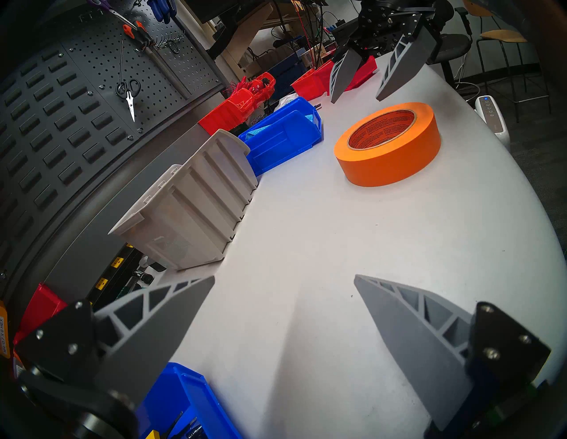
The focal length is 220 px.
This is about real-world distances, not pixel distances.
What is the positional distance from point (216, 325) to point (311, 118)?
14.44 inches

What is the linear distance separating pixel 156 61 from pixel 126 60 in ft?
0.30

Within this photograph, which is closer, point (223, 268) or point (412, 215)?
point (412, 215)

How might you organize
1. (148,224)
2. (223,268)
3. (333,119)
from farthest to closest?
1. (333,119)
2. (223,268)
3. (148,224)

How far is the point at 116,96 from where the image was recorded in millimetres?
466

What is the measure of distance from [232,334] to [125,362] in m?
0.16

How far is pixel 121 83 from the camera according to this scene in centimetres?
45.8

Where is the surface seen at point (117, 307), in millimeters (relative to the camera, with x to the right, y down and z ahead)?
(-56, 30, 64)

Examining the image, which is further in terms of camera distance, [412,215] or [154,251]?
[154,251]

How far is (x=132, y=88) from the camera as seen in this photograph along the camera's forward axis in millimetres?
473

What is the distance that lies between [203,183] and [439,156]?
29.3 centimetres

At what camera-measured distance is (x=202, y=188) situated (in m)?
0.30

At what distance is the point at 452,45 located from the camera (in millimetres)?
1087

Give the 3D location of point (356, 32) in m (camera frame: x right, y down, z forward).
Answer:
(0.094, -0.241, 0.237)

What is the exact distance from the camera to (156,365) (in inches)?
2.56

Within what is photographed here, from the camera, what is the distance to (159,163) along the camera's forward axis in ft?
1.69

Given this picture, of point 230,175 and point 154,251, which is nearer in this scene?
point 154,251

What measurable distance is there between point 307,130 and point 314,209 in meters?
0.19

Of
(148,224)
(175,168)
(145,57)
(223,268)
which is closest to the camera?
(148,224)

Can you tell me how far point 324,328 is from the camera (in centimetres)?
15.4

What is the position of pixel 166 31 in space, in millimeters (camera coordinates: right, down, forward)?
(-400, -650, 597)

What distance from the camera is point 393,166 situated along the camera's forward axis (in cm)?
20.5

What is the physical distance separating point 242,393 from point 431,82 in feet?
1.66
